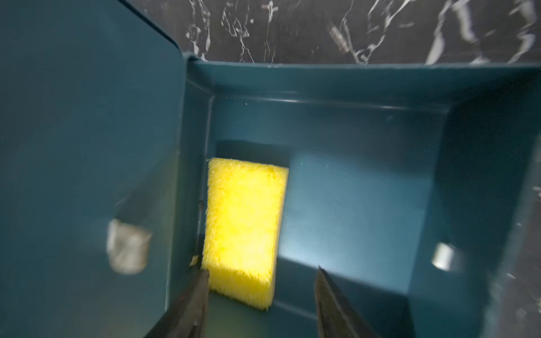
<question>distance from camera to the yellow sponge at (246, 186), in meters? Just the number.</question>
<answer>0.159</answer>
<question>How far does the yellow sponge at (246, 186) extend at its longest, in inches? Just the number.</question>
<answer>4.5</answer>
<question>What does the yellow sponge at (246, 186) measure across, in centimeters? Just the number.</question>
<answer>6.7</answer>
